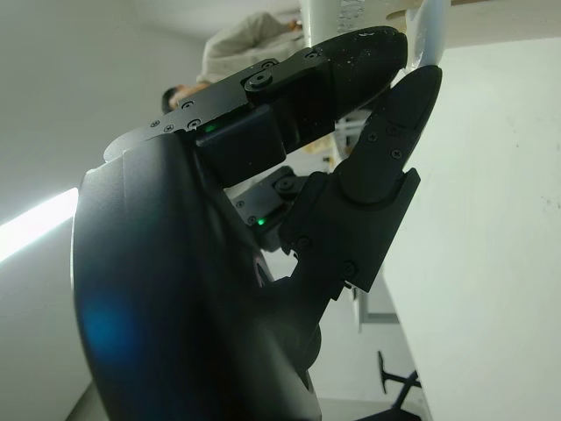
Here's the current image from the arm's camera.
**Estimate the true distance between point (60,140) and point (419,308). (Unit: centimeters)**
Around 257.8 cm

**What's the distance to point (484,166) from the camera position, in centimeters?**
Around 26.0 cm

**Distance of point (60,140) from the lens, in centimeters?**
Around 203.2 cm

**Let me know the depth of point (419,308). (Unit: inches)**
Around 19.9 in

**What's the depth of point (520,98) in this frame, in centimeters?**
Around 20.3 cm

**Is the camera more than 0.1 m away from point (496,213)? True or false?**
True

